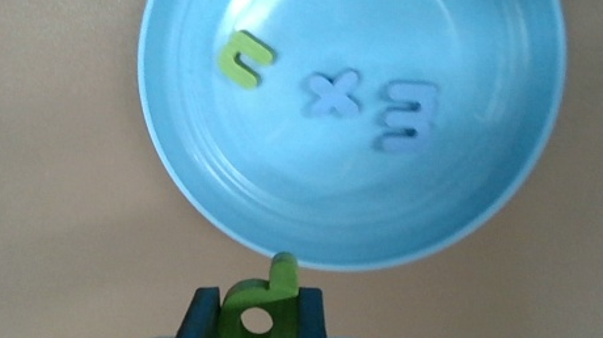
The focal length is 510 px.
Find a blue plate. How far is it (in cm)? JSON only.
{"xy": [353, 41], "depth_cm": 25.5}
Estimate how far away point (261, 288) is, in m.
0.147
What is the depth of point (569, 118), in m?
0.266
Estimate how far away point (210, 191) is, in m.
0.268
